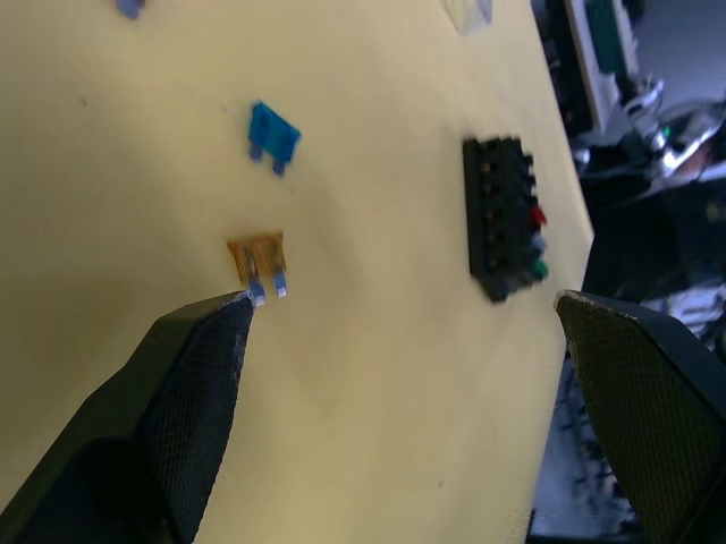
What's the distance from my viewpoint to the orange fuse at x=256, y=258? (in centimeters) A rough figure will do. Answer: 13 cm from the camera.
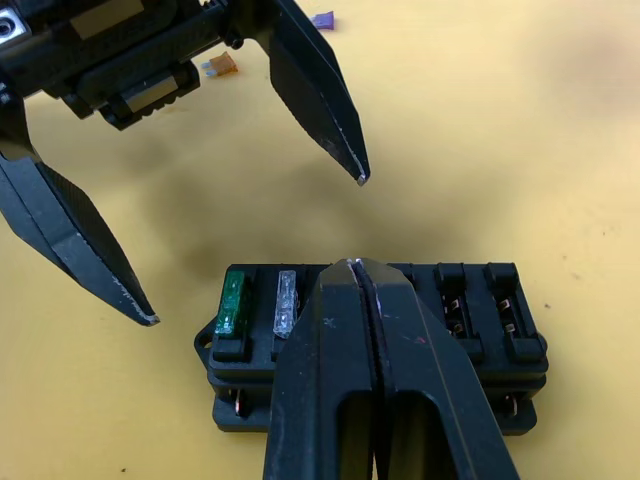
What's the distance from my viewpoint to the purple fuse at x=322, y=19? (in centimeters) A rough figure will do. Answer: 25 cm from the camera.
